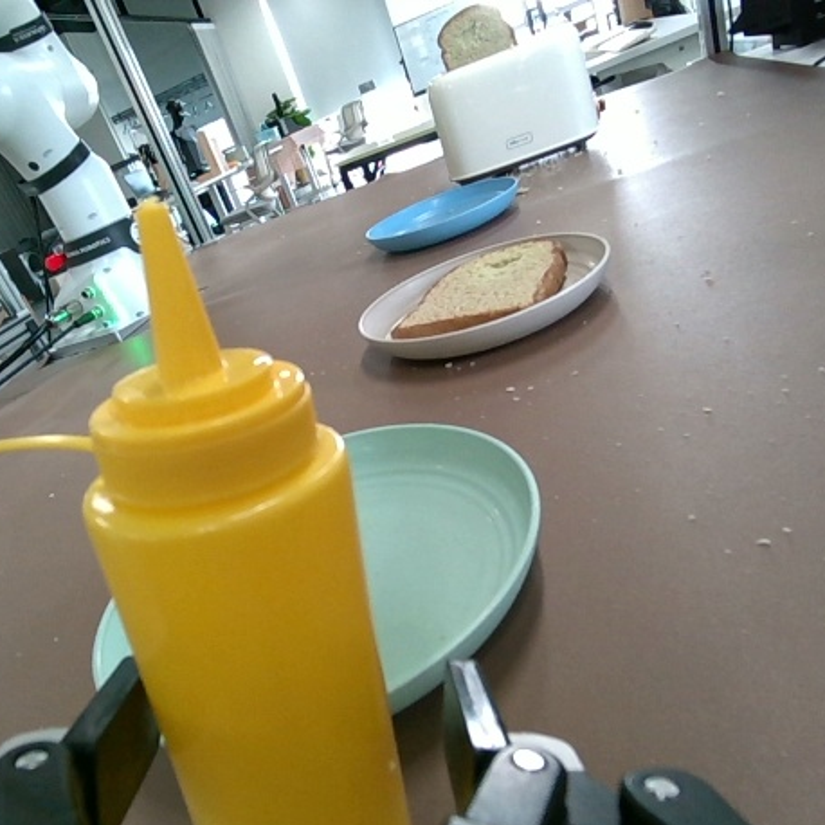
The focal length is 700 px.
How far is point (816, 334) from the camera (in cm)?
35.1
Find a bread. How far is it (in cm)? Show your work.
Pixel: (514, 278)
Edge pixels: (402, 319), (566, 257)
Size in the image = √((566 − 402)² + (319 − 257)²) = 175 px
Physical size ≈ 13.6 cm
Depth = focal length × physical size / size in the image = 700 × 13.6 / 175 = 54.4 cm
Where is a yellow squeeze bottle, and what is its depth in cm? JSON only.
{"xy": [217, 505], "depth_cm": 10.3}
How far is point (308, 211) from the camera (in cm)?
153.1
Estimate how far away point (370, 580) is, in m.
0.30
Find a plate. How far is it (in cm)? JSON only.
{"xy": [445, 496], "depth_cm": 32.8}
